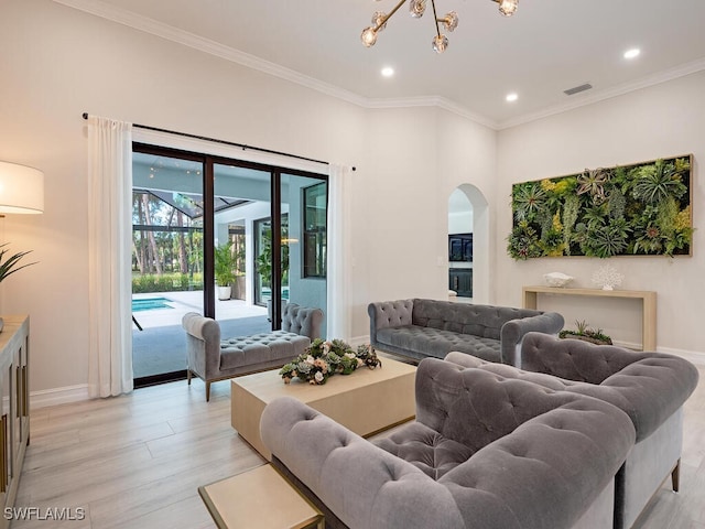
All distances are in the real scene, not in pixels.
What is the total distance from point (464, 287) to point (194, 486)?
987 cm

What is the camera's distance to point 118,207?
11.5 feet

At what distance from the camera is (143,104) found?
3691 mm

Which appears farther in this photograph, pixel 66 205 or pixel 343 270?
pixel 343 270

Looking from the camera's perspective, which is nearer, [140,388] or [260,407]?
[260,407]

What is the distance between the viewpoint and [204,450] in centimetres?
254

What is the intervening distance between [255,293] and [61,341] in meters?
2.04

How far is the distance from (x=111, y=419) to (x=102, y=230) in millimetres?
1669

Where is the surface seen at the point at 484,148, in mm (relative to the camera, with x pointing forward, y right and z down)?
(6406, 2292, -2023)

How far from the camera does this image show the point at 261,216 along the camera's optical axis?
4.86 meters

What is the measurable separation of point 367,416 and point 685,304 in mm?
4637

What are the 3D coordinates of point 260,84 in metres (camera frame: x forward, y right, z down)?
(4.50, -1.13, -2.20)

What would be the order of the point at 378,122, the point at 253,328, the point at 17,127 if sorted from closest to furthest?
the point at 17,127
the point at 253,328
the point at 378,122

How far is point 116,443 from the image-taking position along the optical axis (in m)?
2.62

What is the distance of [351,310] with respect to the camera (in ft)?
17.6

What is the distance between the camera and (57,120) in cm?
329

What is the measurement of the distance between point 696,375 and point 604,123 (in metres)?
4.82

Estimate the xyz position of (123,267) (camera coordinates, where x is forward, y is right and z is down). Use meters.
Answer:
(3.55, -2.21, 0.03)

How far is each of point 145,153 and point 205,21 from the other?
57.6 inches

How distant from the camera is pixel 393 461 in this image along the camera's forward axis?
110cm

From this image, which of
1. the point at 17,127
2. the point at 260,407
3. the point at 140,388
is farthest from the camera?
the point at 140,388

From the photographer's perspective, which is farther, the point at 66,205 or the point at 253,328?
the point at 253,328

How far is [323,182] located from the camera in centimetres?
535
